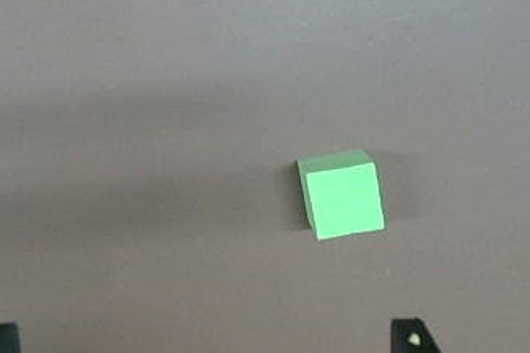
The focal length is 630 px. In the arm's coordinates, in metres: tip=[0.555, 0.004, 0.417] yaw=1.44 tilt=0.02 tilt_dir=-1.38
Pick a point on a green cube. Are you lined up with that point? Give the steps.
Green cube: pixel (340, 186)
Where the gripper would land: (240, 109)
Gap right in the picture ≈ 0.085 m
Gap up in the picture ≈ -0.058 m
Picture right, in the arm's axes = (cos(yaw), sin(yaw)) = (cos(1.44), sin(1.44)) = (0.130, 0.991)
Picture up, in the arm's axes = (-sin(yaw), cos(yaw)) = (-0.991, 0.130)
Move = gap right · picture right + gap up · picture up = 0.085 · (0.130, 0.991) + (-0.058) · (-0.991, 0.130) = (0.069, 0.077) m
Goal = tip + move = (0.555, 0.004) + (0.069, 0.077) = (0.624, 0.081) m
Length of the move = √(0.069² + 0.077²) = 0.103 m
Lined up (within 0.02 m)? 0.103 ≥ 0.02, so no
